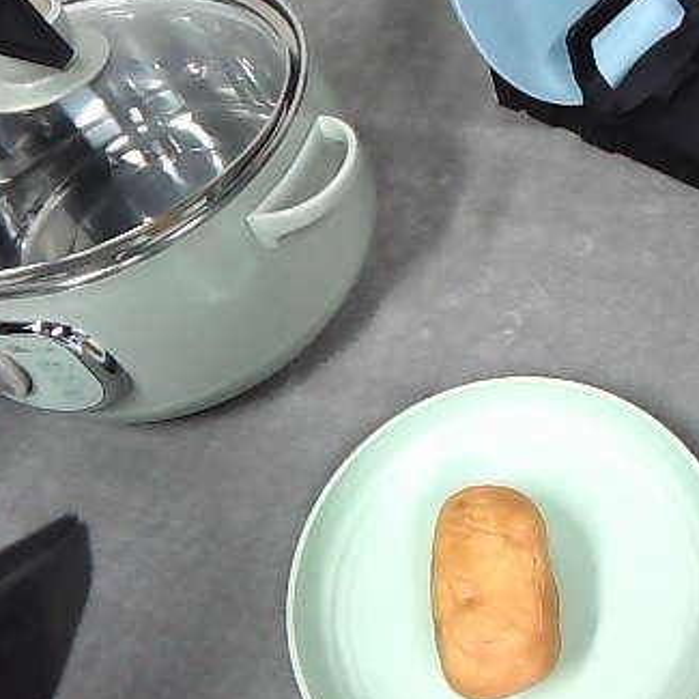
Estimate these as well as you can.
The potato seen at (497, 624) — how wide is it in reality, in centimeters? 5.0
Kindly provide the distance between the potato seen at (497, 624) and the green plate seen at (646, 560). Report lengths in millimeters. 85
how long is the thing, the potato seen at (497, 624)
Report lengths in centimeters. 8.5
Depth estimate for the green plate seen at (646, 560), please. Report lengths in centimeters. 43.3
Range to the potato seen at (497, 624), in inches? 15.2
